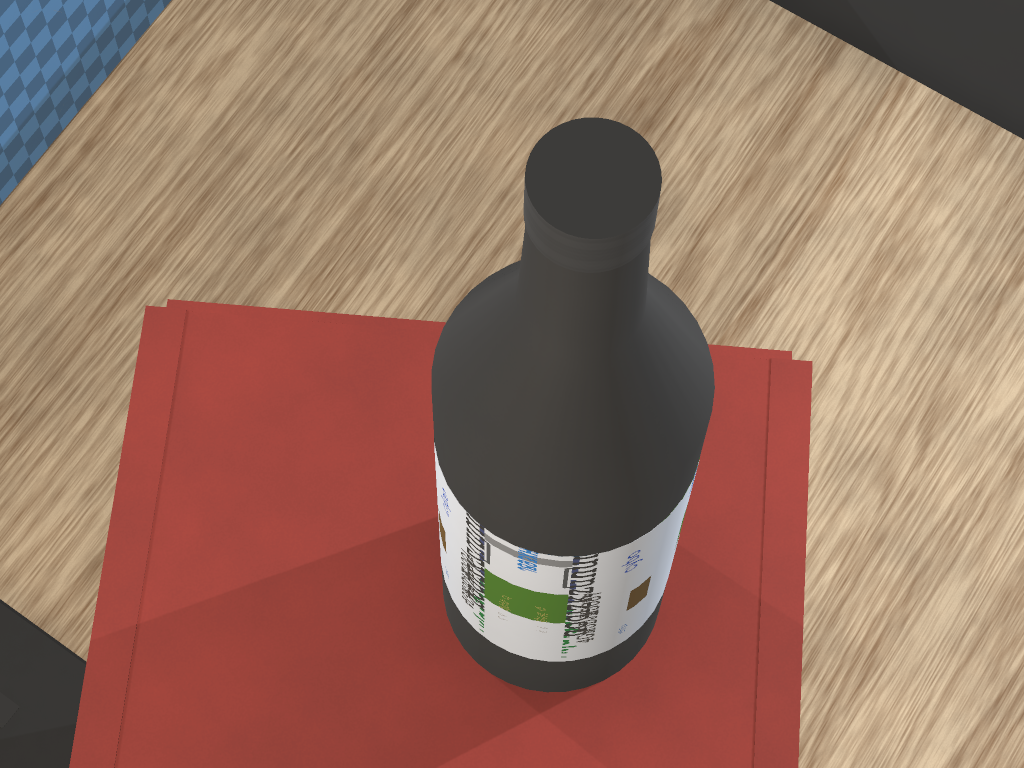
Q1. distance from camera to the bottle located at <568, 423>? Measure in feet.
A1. 2 ft

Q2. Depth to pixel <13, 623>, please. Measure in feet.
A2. 4 ft

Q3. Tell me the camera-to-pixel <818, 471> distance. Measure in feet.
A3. 4 ft

